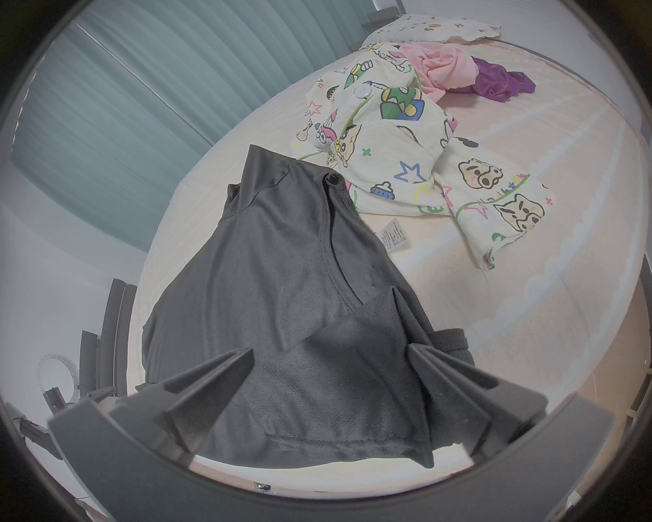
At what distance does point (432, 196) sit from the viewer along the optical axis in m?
0.123

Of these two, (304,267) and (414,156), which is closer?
(414,156)

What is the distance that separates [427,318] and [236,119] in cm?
164.8

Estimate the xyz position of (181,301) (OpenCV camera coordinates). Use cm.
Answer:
(-26.7, 7.3, 26.4)

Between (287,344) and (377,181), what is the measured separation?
0.513 ft

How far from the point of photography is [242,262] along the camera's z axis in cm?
21.8

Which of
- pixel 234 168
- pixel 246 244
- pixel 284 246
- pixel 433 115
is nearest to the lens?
pixel 433 115

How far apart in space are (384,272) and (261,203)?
0.672 ft

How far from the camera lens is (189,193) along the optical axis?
2.012ft

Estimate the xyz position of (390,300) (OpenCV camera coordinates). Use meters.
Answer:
(0.044, 0.027, 0.115)

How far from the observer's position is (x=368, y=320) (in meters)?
0.118

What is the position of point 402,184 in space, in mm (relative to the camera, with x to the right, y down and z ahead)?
(60, -60, 124)

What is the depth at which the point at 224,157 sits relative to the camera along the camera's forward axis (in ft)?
1.807

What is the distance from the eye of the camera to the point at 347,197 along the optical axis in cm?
16.7

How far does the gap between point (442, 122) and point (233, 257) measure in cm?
28.0

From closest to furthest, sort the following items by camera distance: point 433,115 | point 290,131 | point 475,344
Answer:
point 475,344 → point 433,115 → point 290,131

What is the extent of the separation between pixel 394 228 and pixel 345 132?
0.327 feet

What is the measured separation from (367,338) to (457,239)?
4.17 inches

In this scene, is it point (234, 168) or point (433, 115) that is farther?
point (234, 168)

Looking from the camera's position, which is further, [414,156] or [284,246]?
[284,246]

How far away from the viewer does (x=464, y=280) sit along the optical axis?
0.109 metres

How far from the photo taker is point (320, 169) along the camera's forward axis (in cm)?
19.9

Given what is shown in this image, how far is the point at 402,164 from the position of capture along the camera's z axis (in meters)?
0.127
